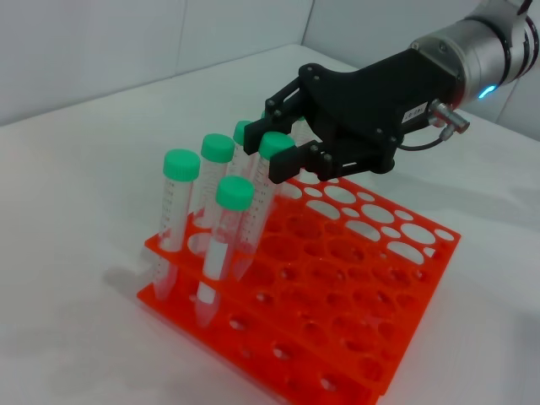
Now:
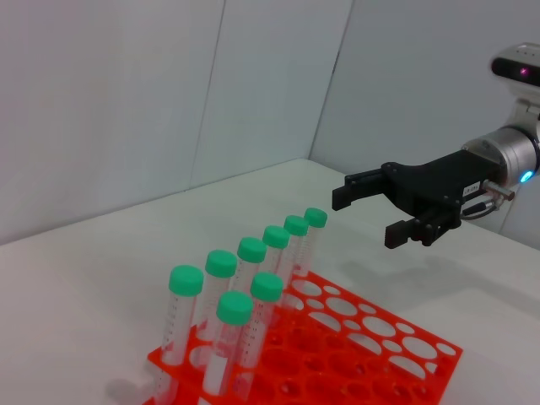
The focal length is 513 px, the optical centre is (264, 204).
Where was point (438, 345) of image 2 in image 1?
[436, 231]
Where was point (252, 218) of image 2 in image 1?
[245, 107]
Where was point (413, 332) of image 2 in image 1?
[411, 218]
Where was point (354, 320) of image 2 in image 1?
[353, 207]
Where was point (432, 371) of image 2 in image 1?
[430, 256]
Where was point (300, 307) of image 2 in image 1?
[298, 195]
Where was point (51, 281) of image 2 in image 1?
[37, 171]
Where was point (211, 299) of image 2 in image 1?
[208, 185]
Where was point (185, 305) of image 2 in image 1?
[181, 191]
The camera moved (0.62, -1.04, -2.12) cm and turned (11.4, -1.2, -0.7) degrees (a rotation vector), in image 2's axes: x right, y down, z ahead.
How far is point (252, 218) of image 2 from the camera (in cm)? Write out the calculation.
In image 1: (245, 107)
Lens distortion: small
With the camera's turn undone = (245, 107) rotated by (-11.4, 1.2, 0.7) degrees = (257, 210)
Parallax in y = 210 - 218 = -8 px, too small to triangulate
Depth by eye: about 69.5 cm
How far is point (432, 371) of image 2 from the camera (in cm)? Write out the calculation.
In image 1: (430, 256)
Lens distortion: small
With the camera's turn undone = (430, 256) rotated by (-11.4, 1.2, 0.7) degrees = (448, 366)
Parallax in x = 448 - 432 = 16 px
Pixels from centre = 448 - 264 = 184 px
Depth = (focal length * move right - pixels from centre * move ahead) / parallax = (513 * 0.62 - 184 * (-2.12)) / 16 = (318.06 - (-390.08)) / 16 = 708.14 / 16 = 44.3 cm
